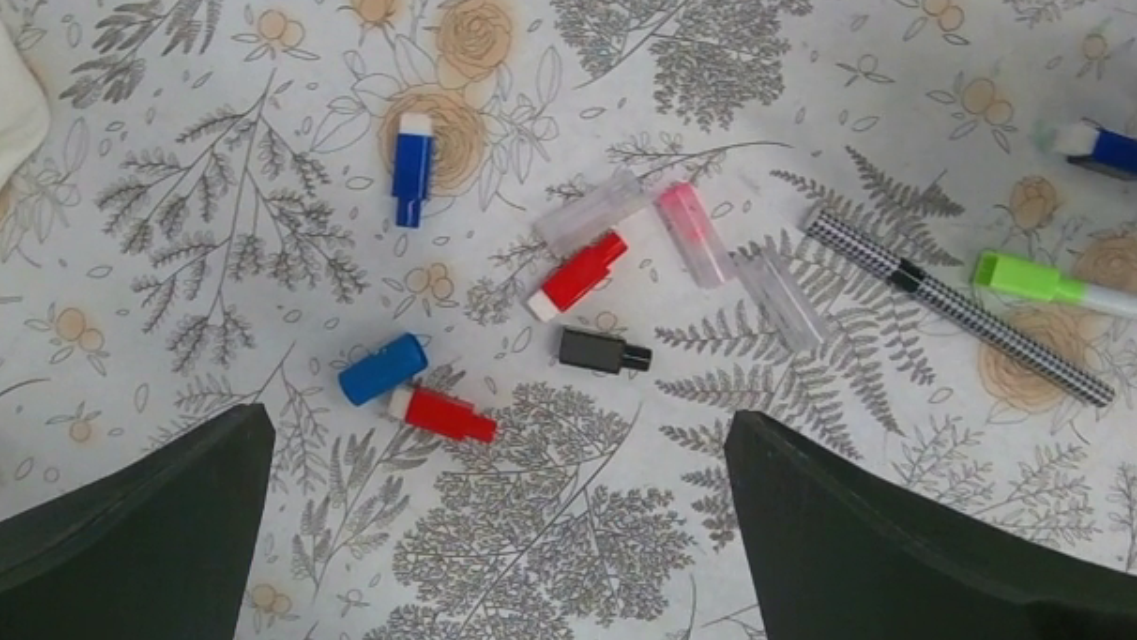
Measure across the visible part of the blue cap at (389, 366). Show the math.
True size ≈ 3.3 cm
Edges: (343, 393), (421, 348)
Apparent size = √((421 - 343)² + (393 - 348)²) = 90 px
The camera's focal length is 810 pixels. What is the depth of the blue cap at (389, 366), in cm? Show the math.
Distance = focal length × true size / apparent size = 810 × 3.3 / 90 = 29.7 cm
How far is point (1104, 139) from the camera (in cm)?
27.6
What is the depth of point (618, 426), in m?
0.31
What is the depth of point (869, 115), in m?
0.29
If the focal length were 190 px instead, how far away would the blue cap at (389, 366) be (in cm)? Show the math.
Distance = focal length × true size / apparent size = 190 × 3.3 / 90 = 7.0 cm
